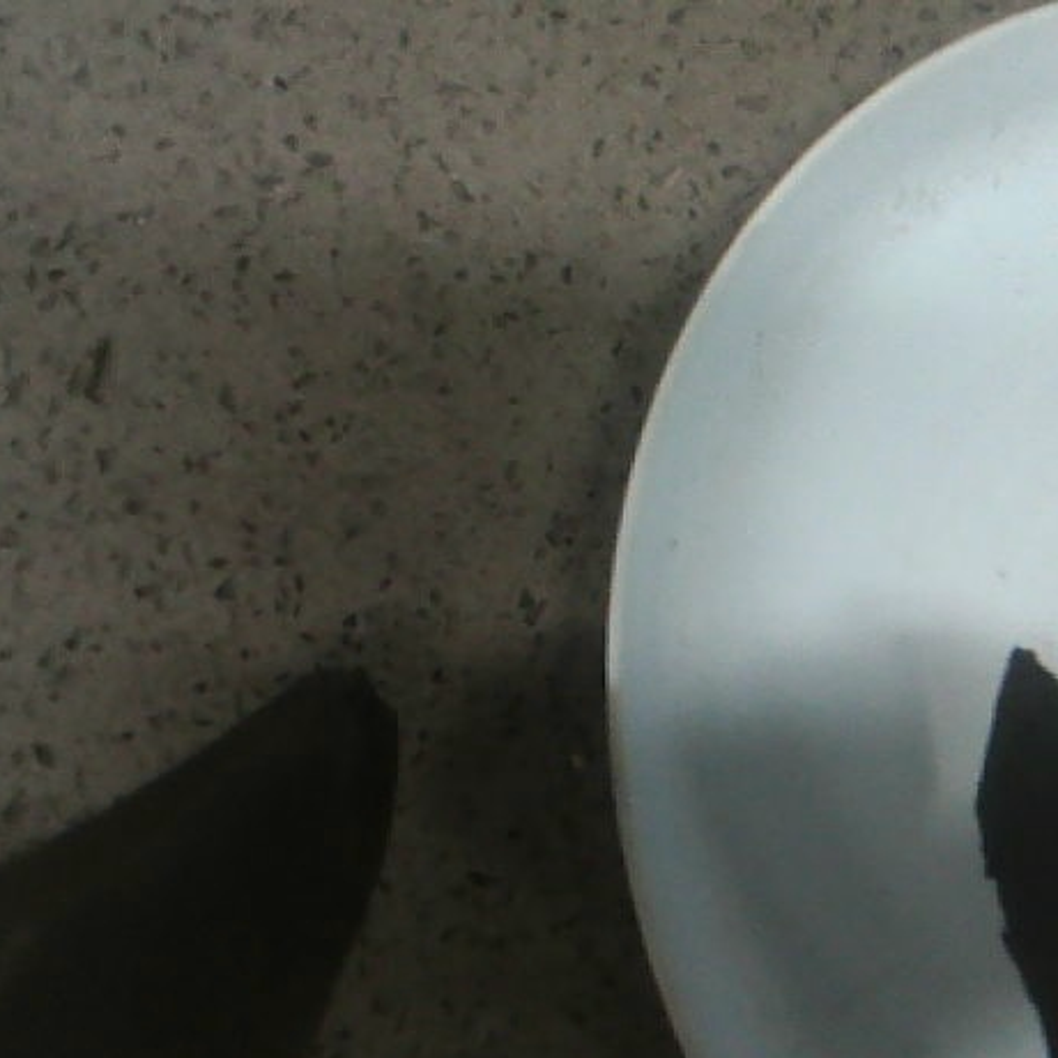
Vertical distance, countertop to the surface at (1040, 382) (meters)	0.00
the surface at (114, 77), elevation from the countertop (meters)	0.00
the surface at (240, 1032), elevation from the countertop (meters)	0.05
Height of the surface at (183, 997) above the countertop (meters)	0.06
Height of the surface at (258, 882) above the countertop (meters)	0.05
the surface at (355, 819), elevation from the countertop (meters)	0.04
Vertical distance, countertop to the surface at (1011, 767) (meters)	0.04
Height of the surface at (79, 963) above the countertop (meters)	0.07
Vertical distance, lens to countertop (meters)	0.14
